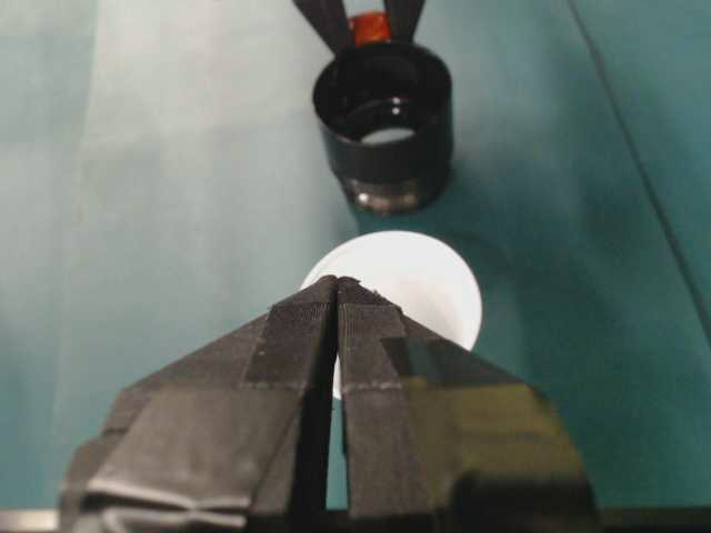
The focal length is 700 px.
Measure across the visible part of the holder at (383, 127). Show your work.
True span ≈ 6.7 cm
Opposite edges: (315, 113), (451, 86)
Span in pixels = √((451 − 315)² + (113 − 86)²) = 139 px
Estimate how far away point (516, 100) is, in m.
0.417
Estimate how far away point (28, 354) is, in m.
0.381
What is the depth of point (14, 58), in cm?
51.9
